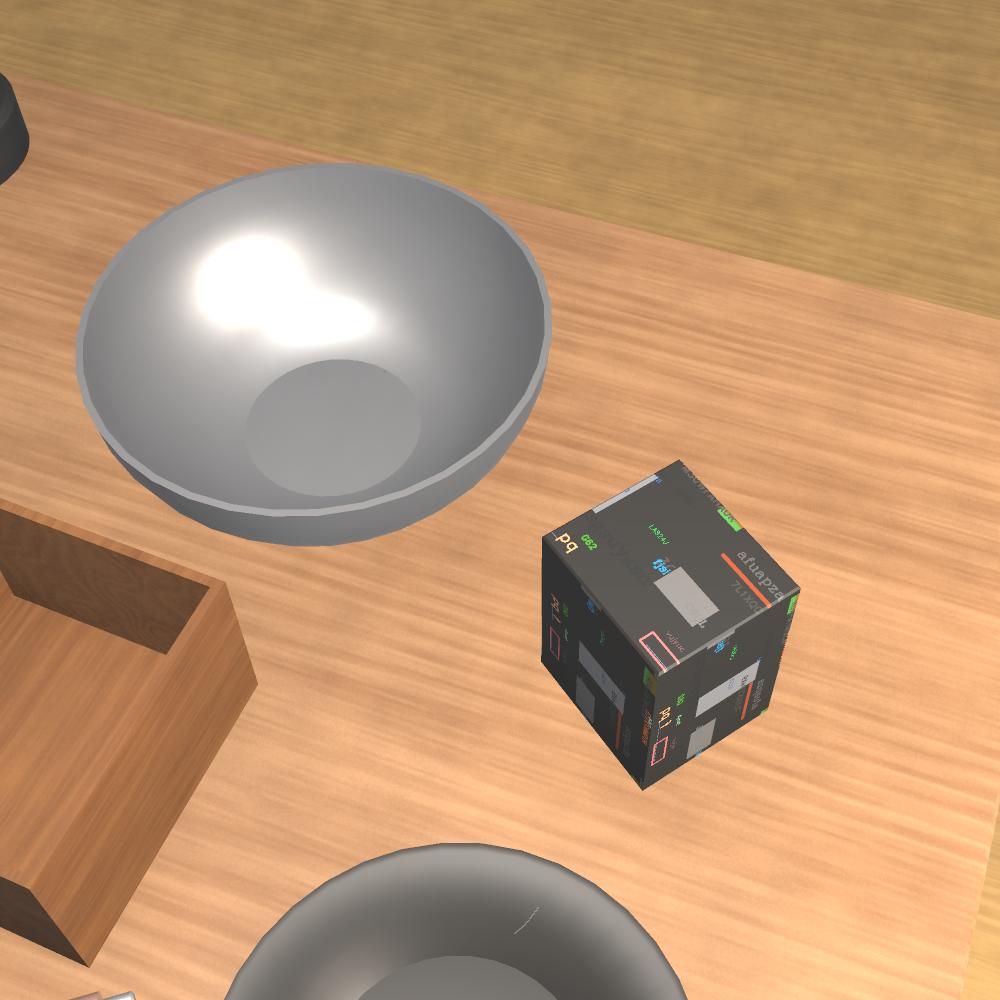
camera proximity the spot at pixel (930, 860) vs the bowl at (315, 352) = The spot at pixel (930, 860).
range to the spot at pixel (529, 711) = 556 millimeters.
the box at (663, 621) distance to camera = 476 millimeters.
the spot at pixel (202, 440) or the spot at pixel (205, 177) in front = The spot at pixel (202, 440).
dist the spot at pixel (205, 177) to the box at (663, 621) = 389 millimeters.
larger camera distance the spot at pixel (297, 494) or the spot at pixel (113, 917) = The spot at pixel (297, 494).
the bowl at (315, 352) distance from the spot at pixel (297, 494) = 79 millimeters.
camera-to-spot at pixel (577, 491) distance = 617 millimeters.
